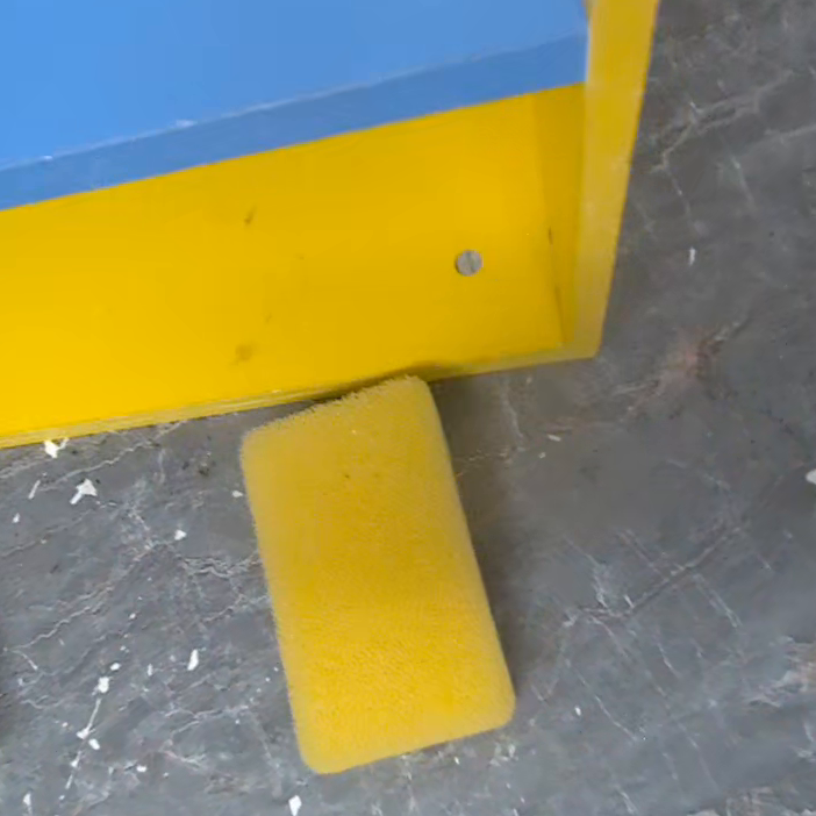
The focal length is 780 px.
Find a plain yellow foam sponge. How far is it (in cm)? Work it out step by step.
Pixel: (398, 675)
Endpoints: (321, 406), (415, 749)
Apparent size = √((415 - 321)² + (749 - 406)²) = 356 px
Real size ≈ 11.0 cm
Depth = focal length · real size / apparent size = 780 · 11.0 / 356 = 24.1 cm
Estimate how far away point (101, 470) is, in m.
0.31
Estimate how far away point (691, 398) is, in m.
0.27
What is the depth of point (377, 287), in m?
0.29
